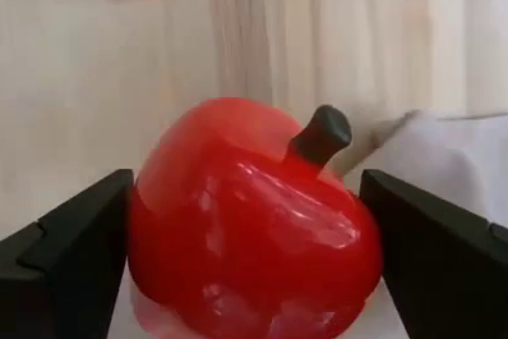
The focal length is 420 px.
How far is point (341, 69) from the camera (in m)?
0.209
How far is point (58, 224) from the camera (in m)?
0.073
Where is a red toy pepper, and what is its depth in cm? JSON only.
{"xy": [253, 228], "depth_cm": 7.6}
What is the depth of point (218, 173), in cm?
7.7
